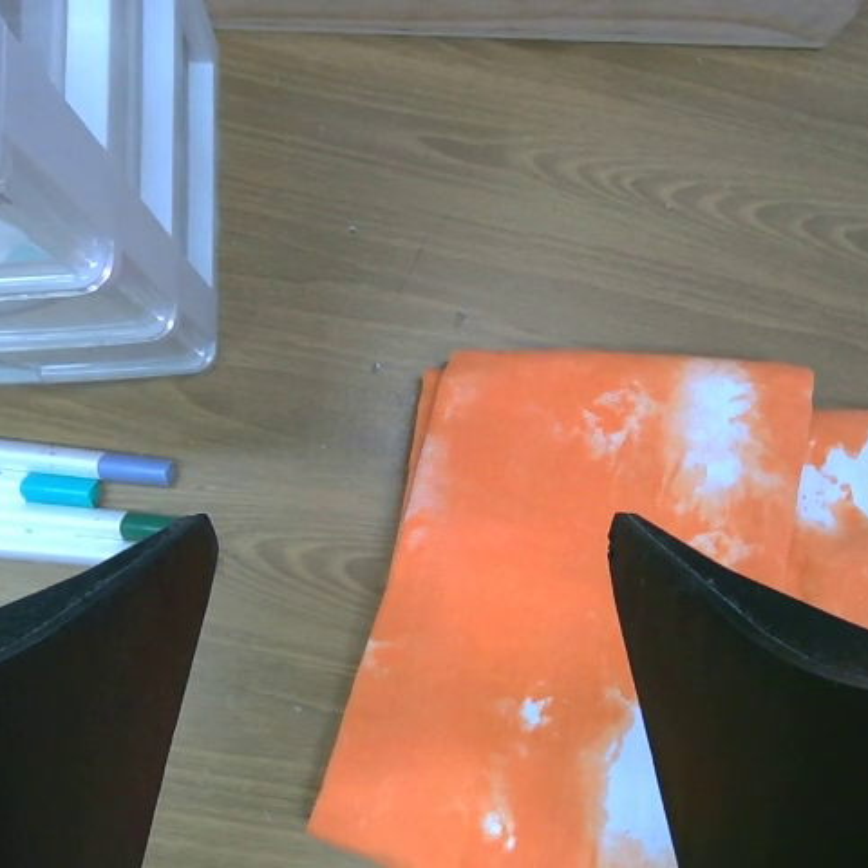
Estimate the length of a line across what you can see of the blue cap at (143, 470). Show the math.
Physical span ≈ 3.4 cm
Edges: (98, 466), (175, 473)
Span in the image = sqrt((175 - 98)^2 + (473 - 466)^2) = 77 px
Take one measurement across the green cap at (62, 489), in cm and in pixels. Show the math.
Physical span ≈ 3.3 cm
Edges: (20, 486), (99, 493)
Span in the image = sqrt((99 - 20)^2 + (493 - 486)^2) = 79 px
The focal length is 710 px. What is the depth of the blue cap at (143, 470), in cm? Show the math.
Distance from the camera = focal length * physical span / span in the image = 710 * 3.4 / 77 = 31.4 cm
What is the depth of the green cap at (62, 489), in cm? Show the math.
Distance from the camera = focal length * physical span / span in the image = 710 * 3.3 / 79 = 29.7 cm
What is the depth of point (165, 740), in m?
0.123
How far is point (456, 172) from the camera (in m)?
0.350
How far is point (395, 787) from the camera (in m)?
0.304
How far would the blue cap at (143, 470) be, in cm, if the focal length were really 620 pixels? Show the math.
Distance from the camera = focal length * physical span / span in the image = 620 * 3.4 / 77 = 27.4 cm
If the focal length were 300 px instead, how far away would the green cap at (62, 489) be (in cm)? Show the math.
Distance from the camera = focal length * physical span / span in the image = 300 * 3.3 / 79 = 12.5 cm
